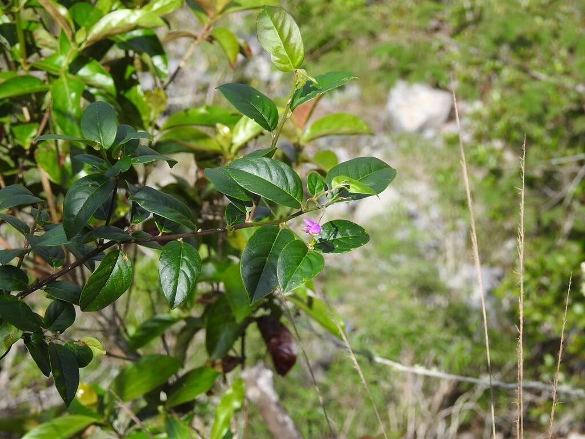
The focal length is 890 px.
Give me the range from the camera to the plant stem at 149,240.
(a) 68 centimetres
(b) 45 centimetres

(a) 68 centimetres

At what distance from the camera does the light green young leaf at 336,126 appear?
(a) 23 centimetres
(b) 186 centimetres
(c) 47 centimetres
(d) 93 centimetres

(d) 93 centimetres

